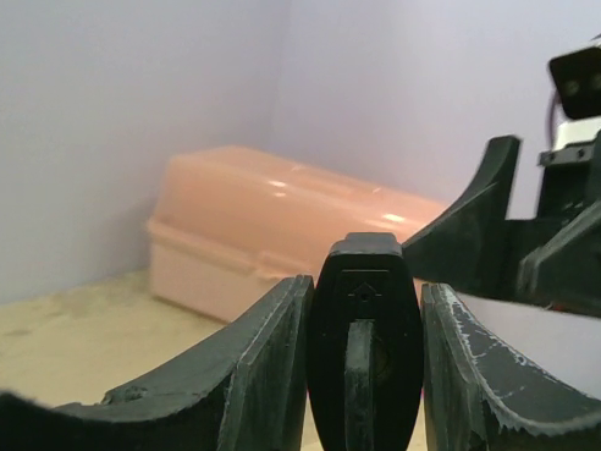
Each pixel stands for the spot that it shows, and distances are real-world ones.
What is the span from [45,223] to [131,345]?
0.196 metres

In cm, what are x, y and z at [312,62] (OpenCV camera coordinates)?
(2.3, -28.4, 92.1)

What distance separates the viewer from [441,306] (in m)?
0.114

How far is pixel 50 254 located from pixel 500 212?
0.644 meters

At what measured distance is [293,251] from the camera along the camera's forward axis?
0.691 meters

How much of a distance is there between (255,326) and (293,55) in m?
0.895

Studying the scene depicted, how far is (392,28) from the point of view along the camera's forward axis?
0.820 meters

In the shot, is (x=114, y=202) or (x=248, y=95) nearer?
(x=114, y=202)

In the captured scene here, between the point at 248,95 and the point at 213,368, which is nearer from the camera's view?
the point at 213,368

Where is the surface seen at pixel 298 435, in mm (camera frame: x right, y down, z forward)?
(0, 49, 128)

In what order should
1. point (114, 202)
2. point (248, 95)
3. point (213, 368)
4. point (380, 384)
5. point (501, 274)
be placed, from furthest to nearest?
point (248, 95)
point (114, 202)
point (501, 274)
point (380, 384)
point (213, 368)

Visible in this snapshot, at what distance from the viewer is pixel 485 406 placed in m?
0.066

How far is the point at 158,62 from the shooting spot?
0.779 m

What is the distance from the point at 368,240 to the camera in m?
0.147

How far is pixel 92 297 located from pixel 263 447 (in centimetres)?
74.3

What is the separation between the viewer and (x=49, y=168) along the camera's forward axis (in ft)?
2.351

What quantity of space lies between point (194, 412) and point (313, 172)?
74.5 cm

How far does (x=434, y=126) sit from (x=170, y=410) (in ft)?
2.602

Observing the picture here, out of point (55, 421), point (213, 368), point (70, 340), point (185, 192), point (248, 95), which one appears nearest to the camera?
point (55, 421)

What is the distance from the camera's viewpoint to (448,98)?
782 mm

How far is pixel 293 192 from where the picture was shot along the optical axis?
2.247ft

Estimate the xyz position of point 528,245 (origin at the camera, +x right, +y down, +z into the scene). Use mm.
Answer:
(127, 11, 279)

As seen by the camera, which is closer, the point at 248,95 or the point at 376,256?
the point at 376,256
